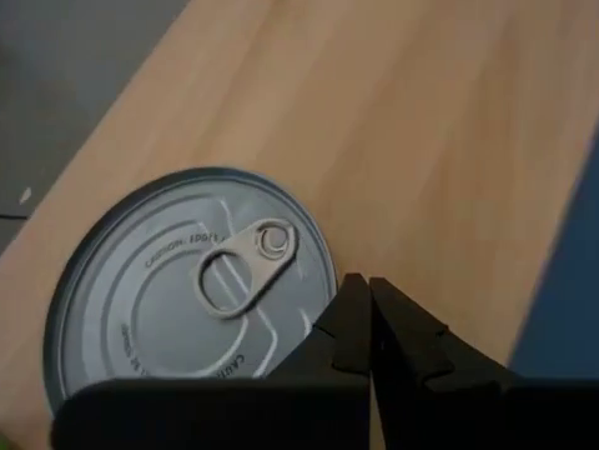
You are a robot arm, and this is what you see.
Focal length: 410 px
With respect to the silver pull-tab tin @ (162, 288), the light wooden shelf board @ (436, 125) is positioned to the right in the frame.
The vertical direction in the picture that takes the light wooden shelf board @ (436, 125) to the silver pull-tab tin @ (162, 288) is down.
